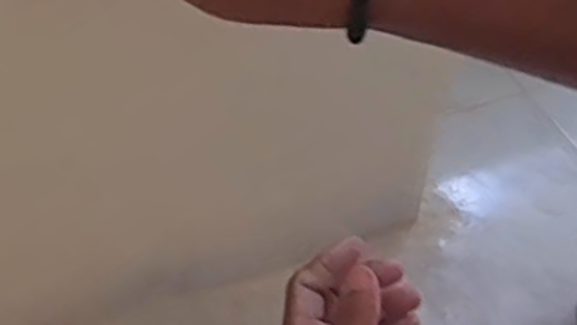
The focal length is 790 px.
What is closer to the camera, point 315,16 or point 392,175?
point 315,16

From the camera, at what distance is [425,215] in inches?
34.41

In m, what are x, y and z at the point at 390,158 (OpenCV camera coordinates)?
(0.110, -0.004, 0.857)

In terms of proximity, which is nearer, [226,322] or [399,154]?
[226,322]

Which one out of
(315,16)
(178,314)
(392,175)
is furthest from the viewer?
(392,175)

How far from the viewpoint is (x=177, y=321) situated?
0.768 m

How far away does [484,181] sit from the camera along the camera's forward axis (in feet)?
3.029

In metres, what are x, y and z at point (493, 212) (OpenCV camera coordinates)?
(0.232, 0.057, 0.902)

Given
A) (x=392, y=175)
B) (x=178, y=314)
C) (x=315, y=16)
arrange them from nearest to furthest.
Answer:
1. (x=315, y=16)
2. (x=178, y=314)
3. (x=392, y=175)

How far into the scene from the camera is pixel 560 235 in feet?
2.932

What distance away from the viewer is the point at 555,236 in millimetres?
891

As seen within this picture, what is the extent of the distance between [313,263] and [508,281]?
45.2cm

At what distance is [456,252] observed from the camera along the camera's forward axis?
0.841 meters

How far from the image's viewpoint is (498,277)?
0.830 meters

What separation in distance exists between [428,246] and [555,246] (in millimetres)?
153

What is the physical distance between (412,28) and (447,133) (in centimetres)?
60.0

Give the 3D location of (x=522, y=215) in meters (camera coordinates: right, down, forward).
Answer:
(0.267, 0.061, 0.907)

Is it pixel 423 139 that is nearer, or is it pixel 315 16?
pixel 315 16

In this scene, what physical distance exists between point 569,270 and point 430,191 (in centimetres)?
16.9

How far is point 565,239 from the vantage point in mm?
890

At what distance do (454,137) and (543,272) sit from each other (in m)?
0.189

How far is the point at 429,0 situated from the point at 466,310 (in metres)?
0.502

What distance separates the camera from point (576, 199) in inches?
36.26
